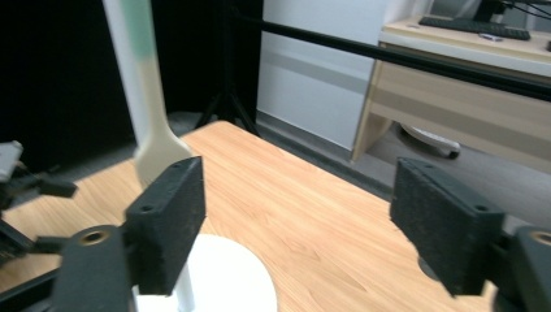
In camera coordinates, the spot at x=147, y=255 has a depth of 7.1 centimeters.
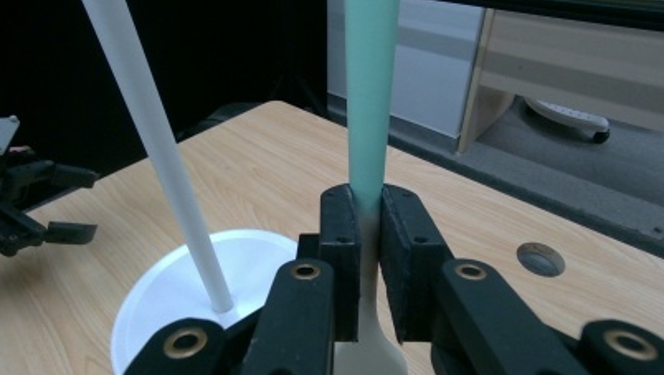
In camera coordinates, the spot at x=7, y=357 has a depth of 32.6 centimeters.
